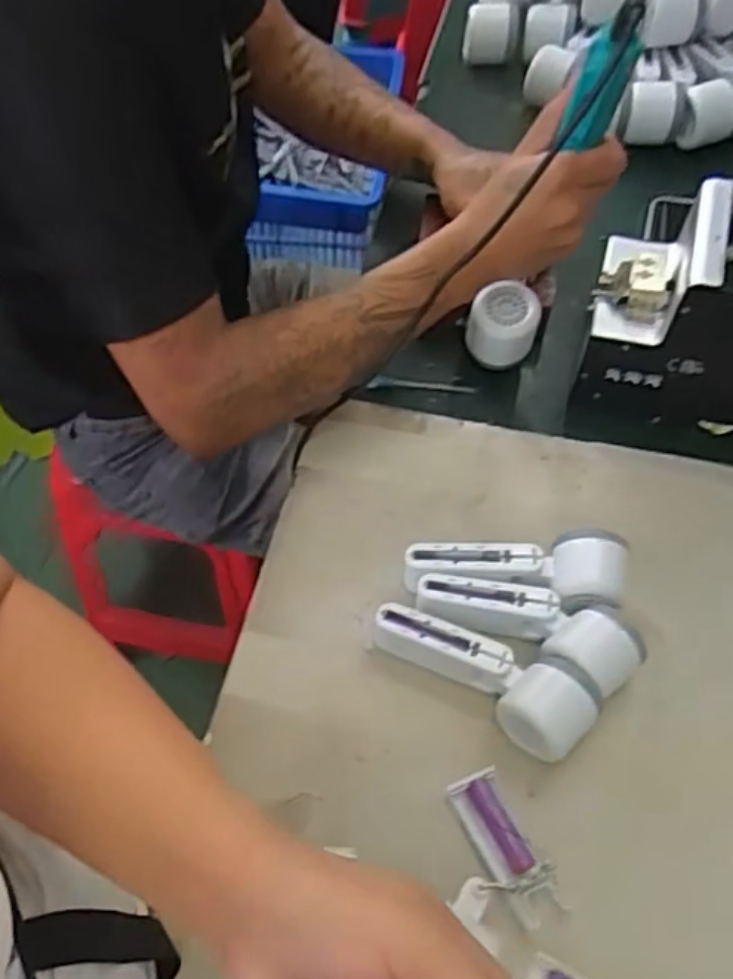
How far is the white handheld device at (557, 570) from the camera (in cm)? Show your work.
Edges: (404, 573), (626, 567)
Physical span ~ 17.2 cm
Span in pixels = sqrt((626 - 404)**2 + (573 - 567)**2) = 222 px
Focal length ~ 830 px
Distance from the camera = focal length * physical span / span in pixels = 830 * 17.2 / 222 = 64.3 cm
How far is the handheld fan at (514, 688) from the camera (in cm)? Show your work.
Edges: (384, 604), (579, 743)
Physical span ~ 17.6 cm
Span in pixels = sqrt((579 - 384)**2 + (743 - 604)**2) = 239 px
Distance from the camera = focal length * physical span / span in pixels = 830 * 17.6 / 239 = 61.1 cm
